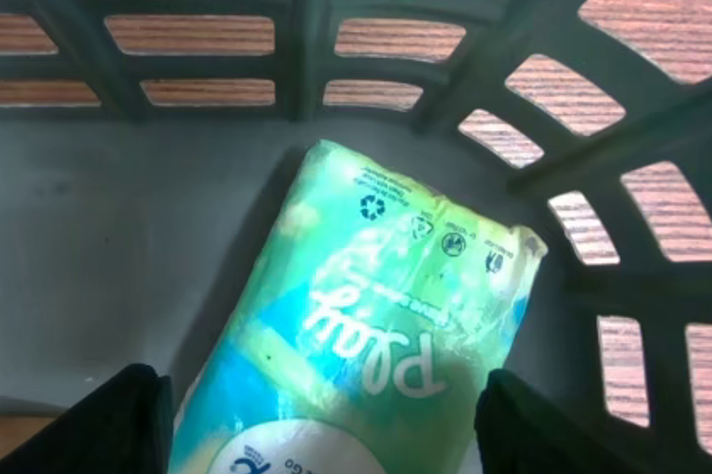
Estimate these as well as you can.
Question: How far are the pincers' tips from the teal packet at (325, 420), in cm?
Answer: 0.9 cm

